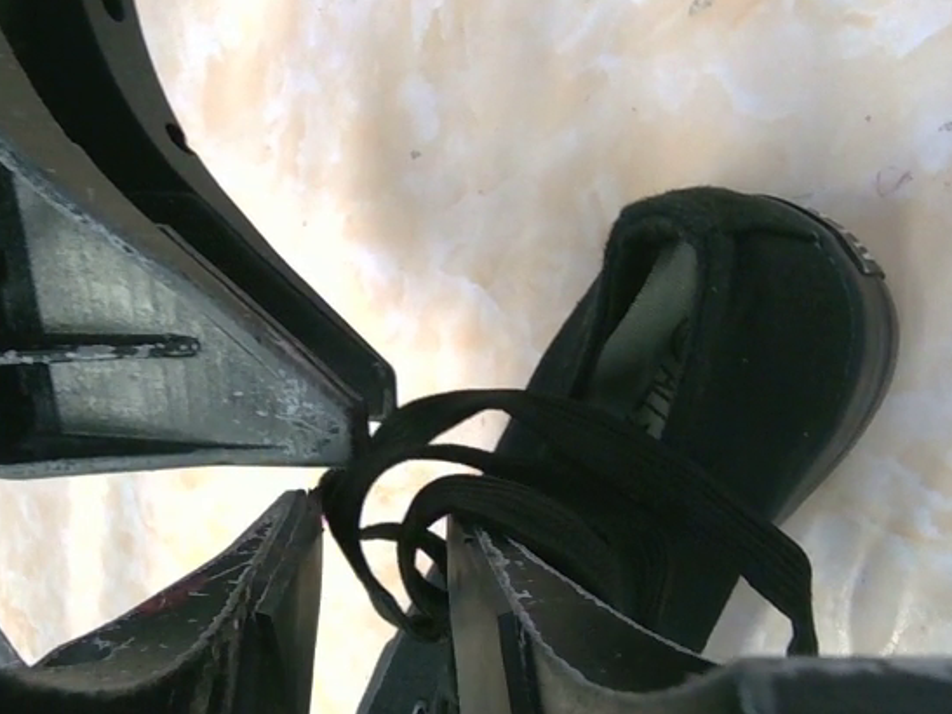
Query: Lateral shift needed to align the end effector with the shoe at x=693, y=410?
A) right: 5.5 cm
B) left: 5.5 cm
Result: A) right: 5.5 cm
